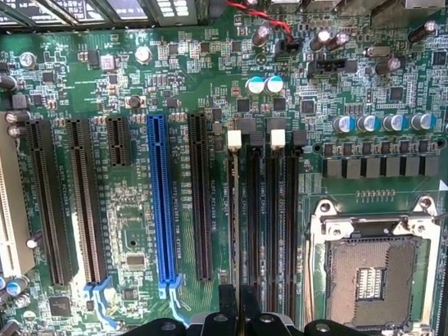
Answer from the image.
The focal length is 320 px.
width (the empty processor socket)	49 mm
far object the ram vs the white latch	the ram
